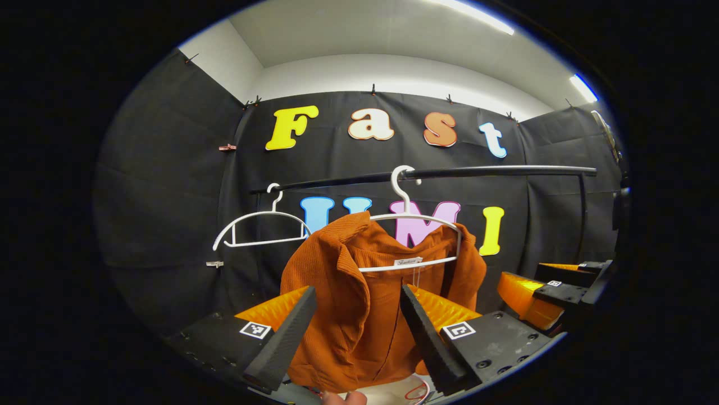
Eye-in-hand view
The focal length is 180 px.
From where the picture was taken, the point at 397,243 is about 31.5 cm away.
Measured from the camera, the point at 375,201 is 83.1 cm away.
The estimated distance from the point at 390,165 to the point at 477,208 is 51.8 cm.
